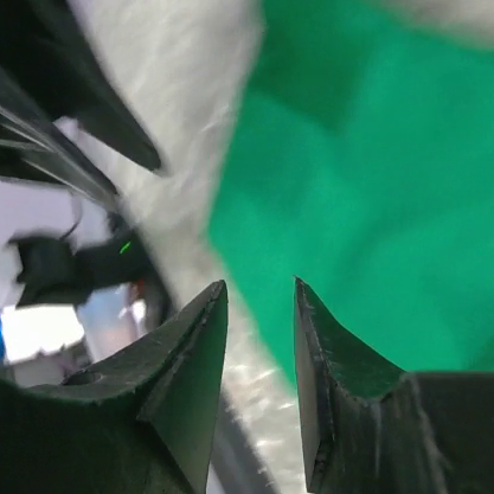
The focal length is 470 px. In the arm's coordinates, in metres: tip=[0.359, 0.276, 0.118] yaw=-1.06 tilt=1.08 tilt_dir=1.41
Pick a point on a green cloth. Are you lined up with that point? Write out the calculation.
Green cloth: at (415, 171)
Where the gripper would land if lowered straight down: (451, 241)
Gap right in the picture ≈ -0.023 m
Gap up in the picture ≈ 0.028 m
Picture right, in the arm's axes = (cos(yaw), sin(yaw)) = (cos(-1.06), sin(-1.06)) = (0.489, -0.872)
Picture up, in the arm's axes = (-sin(yaw), cos(yaw)) = (0.872, 0.489)
Move = gap right · picture right + gap up · picture up = -0.023 · (0.489, -0.872) + 0.028 · (0.872, 0.489) = (0.013, 0.034) m
New position = tip + move = (0.359, 0.276) + (0.013, 0.034) = (0.372, 0.310) m
Length of the move = √(0.013² + 0.034²) = 0.036 m
Lined up (within 0.02 m)? 0.036 ≥ 0.02, so no
